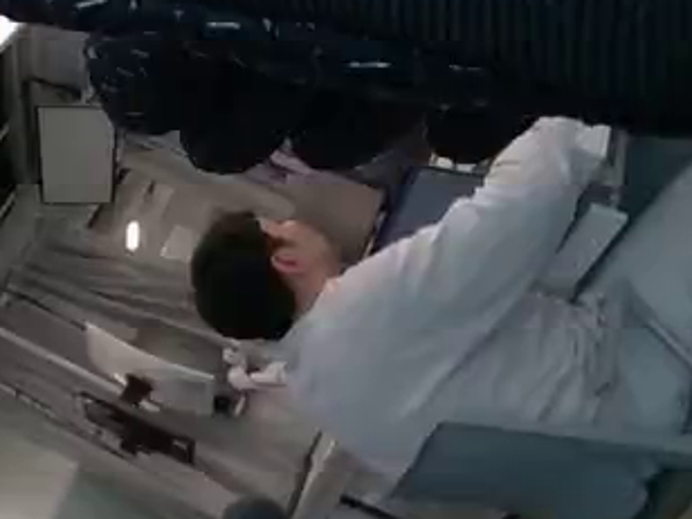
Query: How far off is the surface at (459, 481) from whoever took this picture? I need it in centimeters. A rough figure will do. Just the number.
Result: 114
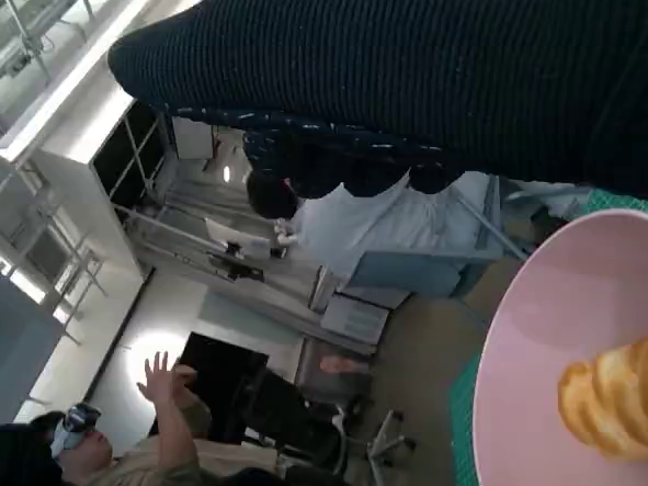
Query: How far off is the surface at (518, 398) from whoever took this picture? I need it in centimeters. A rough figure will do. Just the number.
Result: 31
